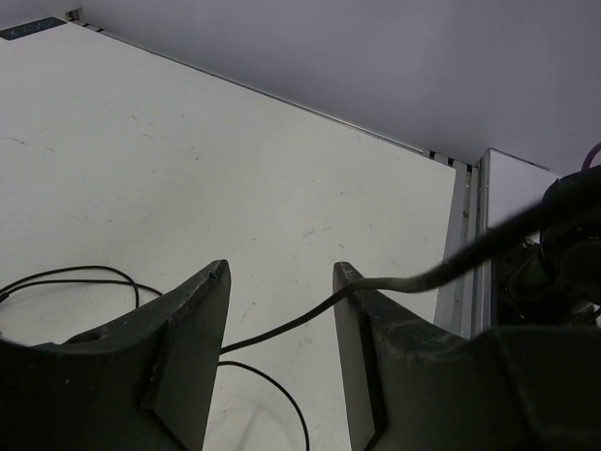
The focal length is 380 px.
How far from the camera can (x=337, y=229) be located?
0.411 meters

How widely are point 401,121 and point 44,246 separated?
0.509m

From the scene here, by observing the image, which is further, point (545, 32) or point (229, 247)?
point (545, 32)

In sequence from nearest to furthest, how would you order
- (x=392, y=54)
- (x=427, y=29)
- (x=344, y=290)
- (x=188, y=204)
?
(x=344, y=290), (x=188, y=204), (x=427, y=29), (x=392, y=54)

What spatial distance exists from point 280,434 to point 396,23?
52.2 centimetres

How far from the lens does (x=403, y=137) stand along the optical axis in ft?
2.031

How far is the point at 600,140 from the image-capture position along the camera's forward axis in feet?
1.762

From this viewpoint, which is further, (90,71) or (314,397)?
(90,71)

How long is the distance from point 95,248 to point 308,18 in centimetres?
44.2

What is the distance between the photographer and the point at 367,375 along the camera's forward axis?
78 millimetres

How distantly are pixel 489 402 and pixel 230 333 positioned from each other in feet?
0.939

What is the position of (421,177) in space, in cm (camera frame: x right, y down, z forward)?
(16.2, -6.5, 51.3)

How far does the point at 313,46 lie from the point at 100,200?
0.392m

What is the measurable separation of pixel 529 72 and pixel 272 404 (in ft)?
1.728

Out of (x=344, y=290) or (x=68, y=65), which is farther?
(x=68, y=65)

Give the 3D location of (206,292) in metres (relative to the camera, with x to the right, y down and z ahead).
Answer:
(-0.028, 0.020, 0.113)

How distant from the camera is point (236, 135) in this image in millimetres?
491

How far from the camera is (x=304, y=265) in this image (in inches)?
14.49

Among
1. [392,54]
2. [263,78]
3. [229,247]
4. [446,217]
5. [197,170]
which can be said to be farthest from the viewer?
[263,78]

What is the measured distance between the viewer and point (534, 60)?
1.648 ft

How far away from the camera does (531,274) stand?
0.348 meters

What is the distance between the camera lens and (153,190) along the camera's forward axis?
39.3cm

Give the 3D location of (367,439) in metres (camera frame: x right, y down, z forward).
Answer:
(0.014, 0.046, 0.080)
